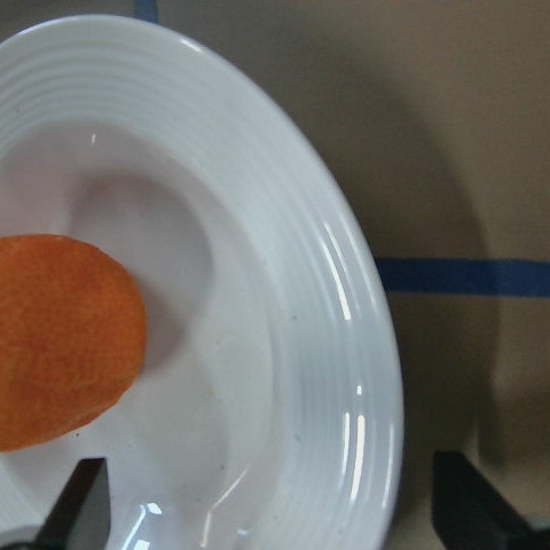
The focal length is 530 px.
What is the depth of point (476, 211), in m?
0.14
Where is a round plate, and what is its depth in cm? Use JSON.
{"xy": [102, 131], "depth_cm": 17.5}
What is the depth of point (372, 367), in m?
0.13
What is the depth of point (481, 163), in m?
0.14
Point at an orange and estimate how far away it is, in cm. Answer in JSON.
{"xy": [28, 331], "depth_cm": 15.5}
